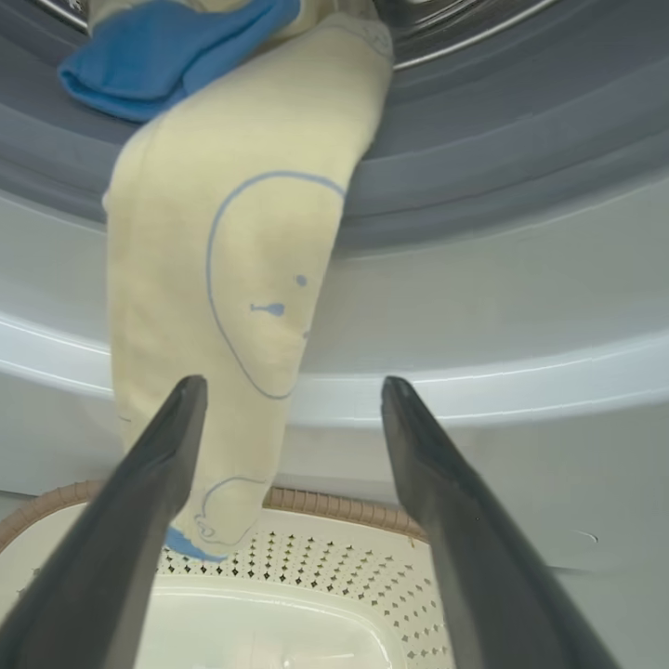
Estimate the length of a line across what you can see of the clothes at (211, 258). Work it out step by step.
Physical span ≈ 6.2 cm
Edge pixels: (107, 228), (320, 290)
Span in pixels = √((320 − 107)² + (290 − 228)²) = 222 px
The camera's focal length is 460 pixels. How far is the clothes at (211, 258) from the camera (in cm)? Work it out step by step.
Depth = focal length × physical span ÷ span in pixels = 460 × 6.2 ÷ 222 = 12.8 cm
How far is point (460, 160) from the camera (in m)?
0.114
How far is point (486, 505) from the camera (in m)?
0.070
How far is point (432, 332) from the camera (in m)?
0.165
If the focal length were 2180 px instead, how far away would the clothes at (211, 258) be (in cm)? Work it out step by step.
Depth = focal length × physical span ÷ span in pixels = 2180 × 6.2 ÷ 222 = 60.9 cm
